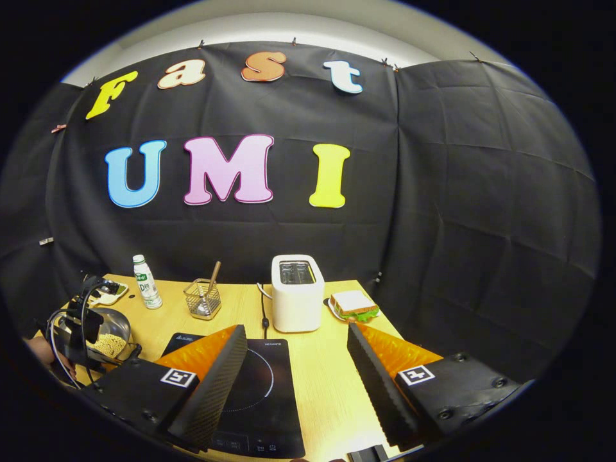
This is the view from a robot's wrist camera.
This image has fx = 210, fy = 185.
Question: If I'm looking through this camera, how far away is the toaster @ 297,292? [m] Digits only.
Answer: 0.445

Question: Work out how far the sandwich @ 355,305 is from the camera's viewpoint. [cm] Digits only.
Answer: 53.6

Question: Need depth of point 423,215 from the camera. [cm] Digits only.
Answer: 84.8

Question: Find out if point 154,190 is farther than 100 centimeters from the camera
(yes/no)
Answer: No.

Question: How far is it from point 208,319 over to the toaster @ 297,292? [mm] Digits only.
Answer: 300

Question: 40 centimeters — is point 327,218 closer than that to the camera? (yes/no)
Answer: No.

